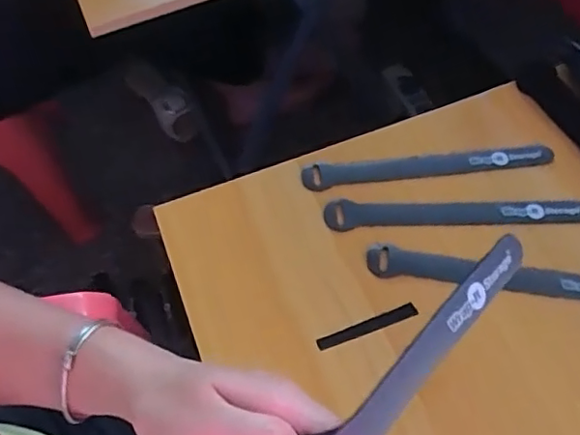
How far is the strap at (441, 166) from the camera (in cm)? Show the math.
Opposite edges: (301, 178), (552, 156)
Actual size: about 20.6 cm
Size in the image = sqrt((552 - 301)^2 + (178 - 156)^2) = 252 px
Focal length: about 570 px
Distance from the camera = focal length * actual size / size in the image = 570 * 20.6 / 252 = 46.6 cm
